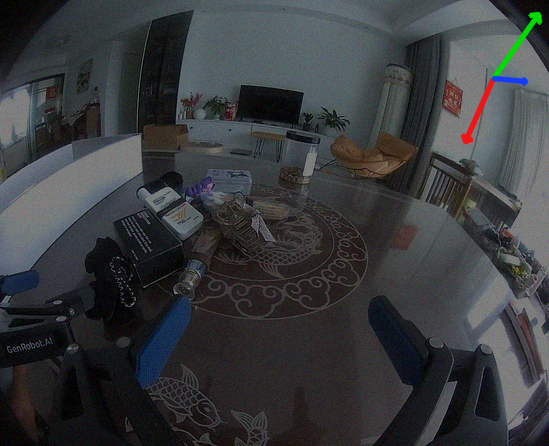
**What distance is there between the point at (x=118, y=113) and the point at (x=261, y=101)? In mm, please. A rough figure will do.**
2943

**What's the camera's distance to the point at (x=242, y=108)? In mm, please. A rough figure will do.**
2600

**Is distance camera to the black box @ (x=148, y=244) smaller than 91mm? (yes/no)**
no

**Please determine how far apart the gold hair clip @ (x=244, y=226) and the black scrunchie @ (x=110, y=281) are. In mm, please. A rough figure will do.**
162

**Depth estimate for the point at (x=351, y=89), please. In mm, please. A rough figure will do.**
2311

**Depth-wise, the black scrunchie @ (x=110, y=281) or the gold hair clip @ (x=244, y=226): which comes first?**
black scrunchie

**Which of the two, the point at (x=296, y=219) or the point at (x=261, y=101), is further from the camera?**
point at (x=261, y=101)

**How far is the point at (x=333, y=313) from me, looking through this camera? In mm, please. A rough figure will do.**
206

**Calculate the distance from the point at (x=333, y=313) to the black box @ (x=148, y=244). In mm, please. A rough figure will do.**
209

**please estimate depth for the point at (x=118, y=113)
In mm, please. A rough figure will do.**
2721

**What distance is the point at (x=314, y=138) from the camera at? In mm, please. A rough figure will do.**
452

